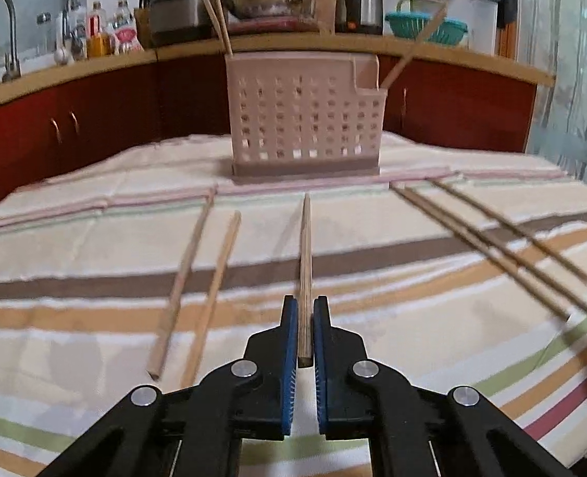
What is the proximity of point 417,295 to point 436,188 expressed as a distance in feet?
0.647

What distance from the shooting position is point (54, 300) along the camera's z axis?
0.201 m

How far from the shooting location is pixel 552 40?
0.898 m

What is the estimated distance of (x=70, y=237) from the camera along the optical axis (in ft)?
0.901

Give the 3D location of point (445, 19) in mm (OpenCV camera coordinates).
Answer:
(460, -668, 731)

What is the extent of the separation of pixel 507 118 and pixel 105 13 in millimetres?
1462

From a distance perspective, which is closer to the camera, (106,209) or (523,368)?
(523,368)

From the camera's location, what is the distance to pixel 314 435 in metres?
0.134

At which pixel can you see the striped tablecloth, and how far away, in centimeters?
(410, 255), 25.2 centimeters

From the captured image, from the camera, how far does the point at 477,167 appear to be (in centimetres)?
42.9

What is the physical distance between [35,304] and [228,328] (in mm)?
170

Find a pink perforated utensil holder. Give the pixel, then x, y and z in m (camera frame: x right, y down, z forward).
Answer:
(302, 120), at (0.010, -0.129, 0.336)

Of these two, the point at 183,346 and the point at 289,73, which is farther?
the point at 289,73

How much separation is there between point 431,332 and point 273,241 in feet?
0.479

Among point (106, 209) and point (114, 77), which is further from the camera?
point (114, 77)

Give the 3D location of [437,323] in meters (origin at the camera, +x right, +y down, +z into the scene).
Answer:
(0.094, 0.056, 0.191)

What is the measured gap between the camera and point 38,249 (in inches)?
10.04

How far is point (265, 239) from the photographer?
274 millimetres

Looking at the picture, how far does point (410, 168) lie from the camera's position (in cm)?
40.7
